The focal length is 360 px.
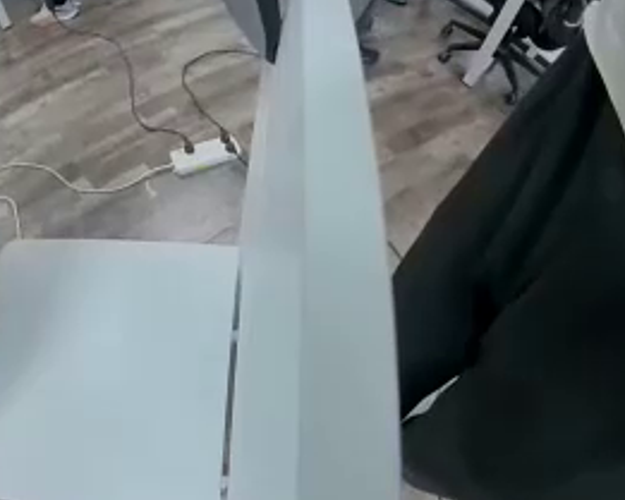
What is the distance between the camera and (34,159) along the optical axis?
1.11m

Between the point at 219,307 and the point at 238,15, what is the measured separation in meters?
0.37

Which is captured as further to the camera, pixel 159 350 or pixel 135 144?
pixel 135 144

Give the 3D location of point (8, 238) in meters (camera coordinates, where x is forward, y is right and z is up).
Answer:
(0.935, -0.941, 0.086)

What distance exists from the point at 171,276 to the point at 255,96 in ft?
3.66

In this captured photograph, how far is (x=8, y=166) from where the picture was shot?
1.08 metres

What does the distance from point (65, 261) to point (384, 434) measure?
1.838ft

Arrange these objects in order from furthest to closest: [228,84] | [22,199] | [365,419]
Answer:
[228,84] → [22,199] → [365,419]

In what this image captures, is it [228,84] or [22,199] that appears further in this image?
[228,84]

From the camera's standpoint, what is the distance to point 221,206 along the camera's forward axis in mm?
1102

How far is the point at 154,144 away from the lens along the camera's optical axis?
3.947ft

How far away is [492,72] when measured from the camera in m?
1.91

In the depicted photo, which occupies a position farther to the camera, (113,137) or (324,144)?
(113,137)

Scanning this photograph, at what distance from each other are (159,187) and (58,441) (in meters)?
0.90

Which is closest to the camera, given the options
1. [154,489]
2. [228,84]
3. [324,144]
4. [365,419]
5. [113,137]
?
[365,419]

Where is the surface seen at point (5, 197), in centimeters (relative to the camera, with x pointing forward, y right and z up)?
(101.4, -102.1, 23.3)

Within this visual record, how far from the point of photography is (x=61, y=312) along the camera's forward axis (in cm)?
43.1

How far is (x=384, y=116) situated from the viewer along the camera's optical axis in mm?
1490

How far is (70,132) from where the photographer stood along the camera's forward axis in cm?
119.9

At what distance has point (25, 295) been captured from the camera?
0.43 meters

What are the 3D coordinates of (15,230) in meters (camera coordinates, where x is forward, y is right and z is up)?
(0.953, -0.925, 0.107)

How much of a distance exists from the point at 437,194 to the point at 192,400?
1.15 m

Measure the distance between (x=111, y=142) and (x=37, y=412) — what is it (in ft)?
3.56
